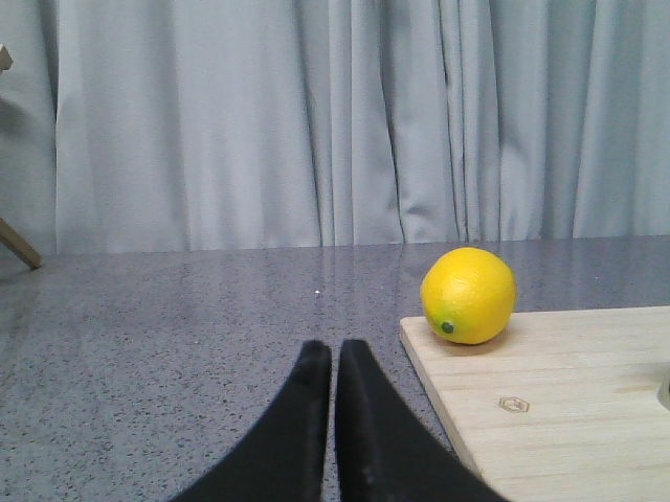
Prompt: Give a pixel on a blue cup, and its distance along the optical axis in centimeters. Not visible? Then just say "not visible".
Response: not visible

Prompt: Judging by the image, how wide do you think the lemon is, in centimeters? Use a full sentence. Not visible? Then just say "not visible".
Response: The lemon is approximately 6.9 centimetres in width.

